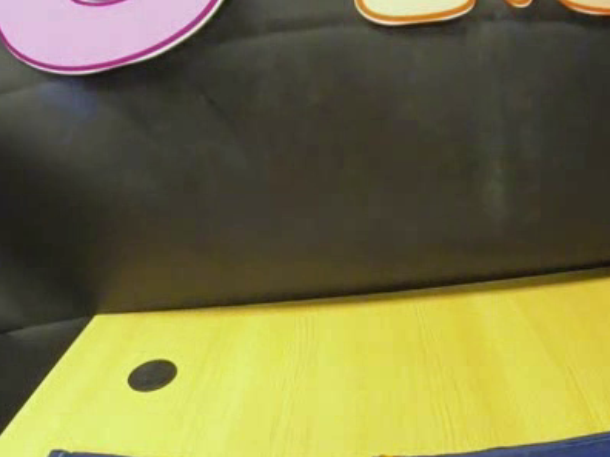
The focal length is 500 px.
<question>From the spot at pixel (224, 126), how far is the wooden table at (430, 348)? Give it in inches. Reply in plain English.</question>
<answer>The distance from the spot at pixel (224, 126) to the wooden table at (430, 348) is 12.4 in.</answer>
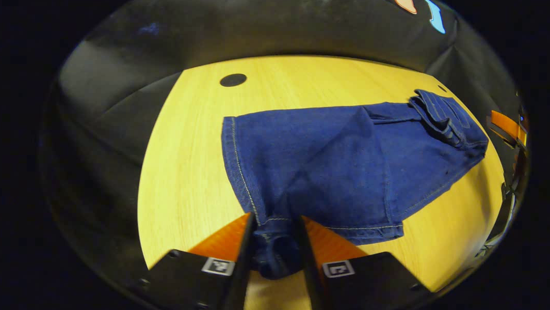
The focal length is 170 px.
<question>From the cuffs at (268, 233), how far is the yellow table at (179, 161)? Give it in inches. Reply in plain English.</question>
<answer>The distance from the cuffs at (268, 233) to the yellow table at (179, 161) is 6.4 in.</answer>
